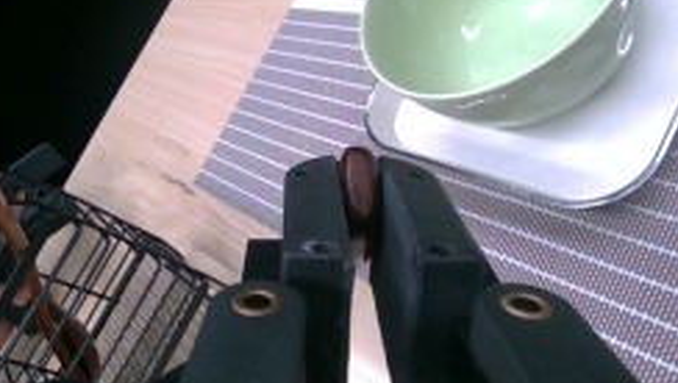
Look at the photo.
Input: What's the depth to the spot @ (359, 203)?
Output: 103 millimetres
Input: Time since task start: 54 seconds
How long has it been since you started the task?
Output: It has been 54 seconds since I started the task.
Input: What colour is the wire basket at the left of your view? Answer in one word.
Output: Black
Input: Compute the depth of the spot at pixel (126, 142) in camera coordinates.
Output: 535 millimetres
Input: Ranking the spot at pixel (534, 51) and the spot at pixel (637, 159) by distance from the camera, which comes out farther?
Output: the spot at pixel (534, 51)
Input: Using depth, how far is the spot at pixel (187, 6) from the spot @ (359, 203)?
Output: 523 millimetres
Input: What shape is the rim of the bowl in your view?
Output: The rim of the bowl is round.
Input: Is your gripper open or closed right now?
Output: My gripper is closed around a dark brown object.
